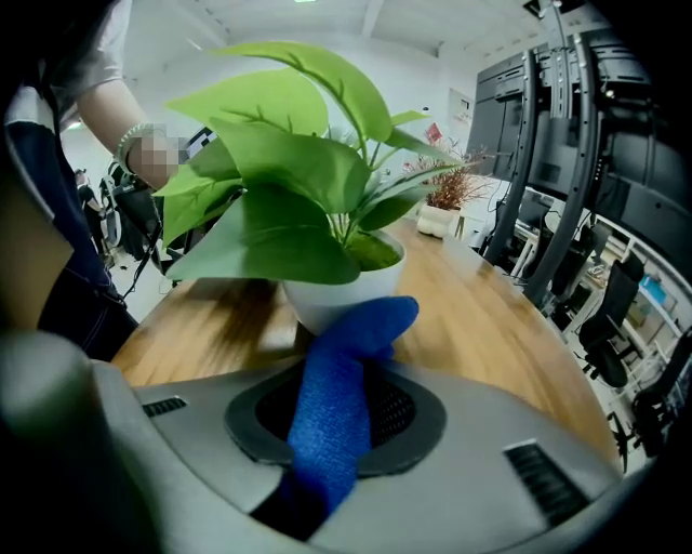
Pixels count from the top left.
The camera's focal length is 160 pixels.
(1) Which of these two is further from the camera: the spot at [460, 341], the spot at [302, 387]?
Solution: the spot at [460, 341]
(2) The blue cloth seen at [358, 334] is how far from the spot at [483, 308]? Give it in inches. A rough figure will do.
Solution: 9 inches
(3) What's the range from the camera to the blue cloth seen at [358, 334]? Give it in inches. A rough figure will do.
Solution: 4 inches
(4) Compare the spot at [418, 133] with the spot at [321, 346]: which one is closer to the camera?
Solution: the spot at [321, 346]
